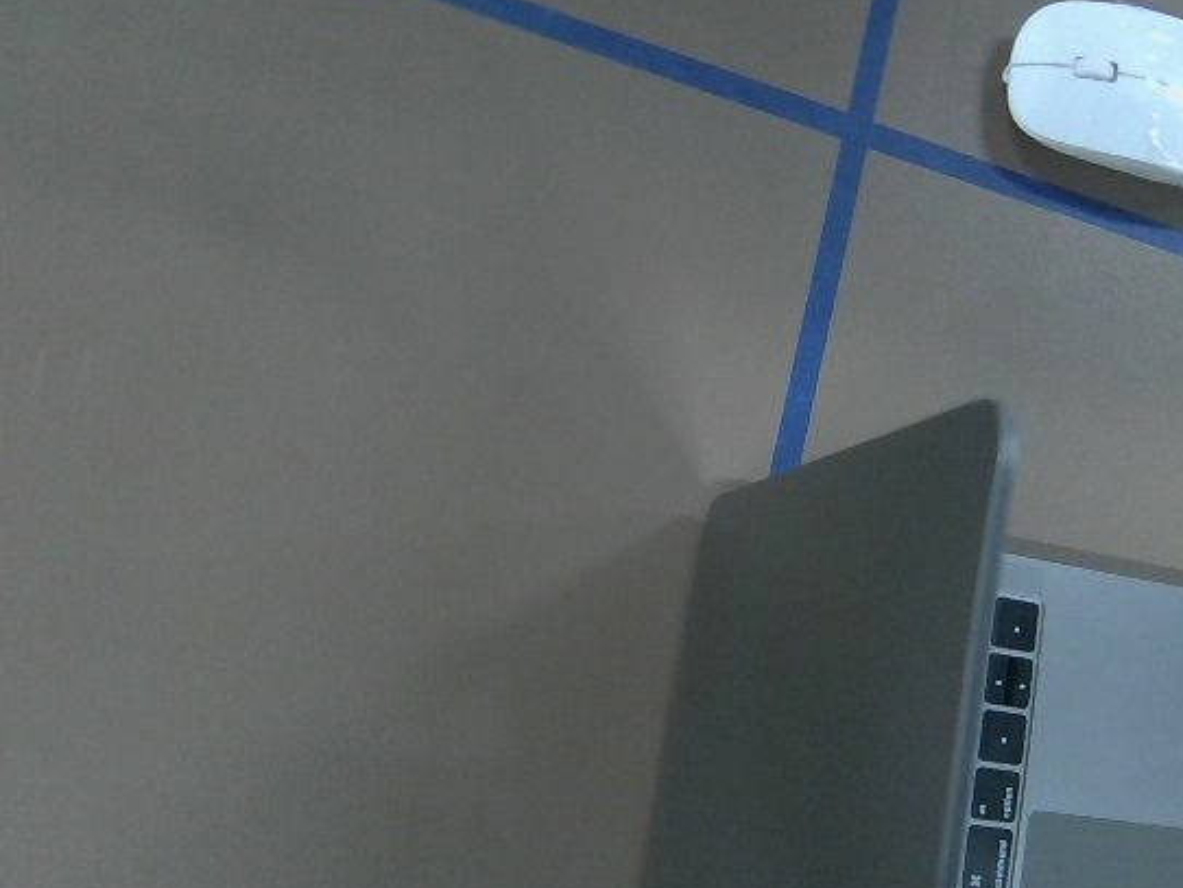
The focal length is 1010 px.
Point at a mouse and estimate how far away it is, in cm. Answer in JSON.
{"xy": [1127, 88], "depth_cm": 36.0}
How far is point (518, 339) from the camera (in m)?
0.322
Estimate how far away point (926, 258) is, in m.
0.360
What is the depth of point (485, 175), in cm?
32.4
